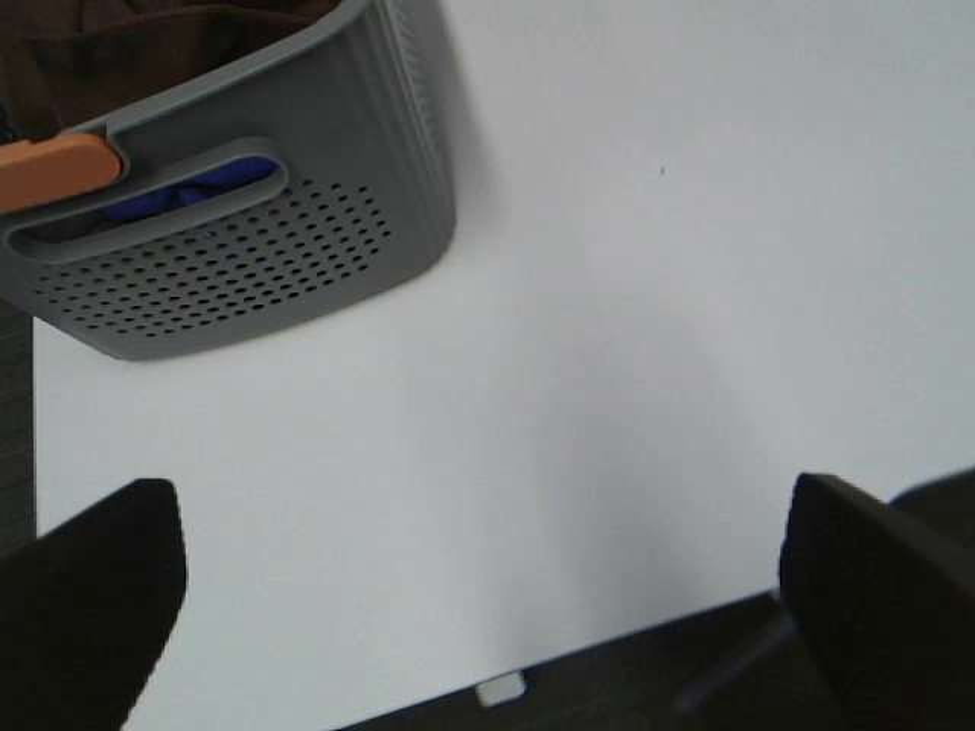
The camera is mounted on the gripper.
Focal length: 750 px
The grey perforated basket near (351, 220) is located 28 cm from the end effector's fingertips.
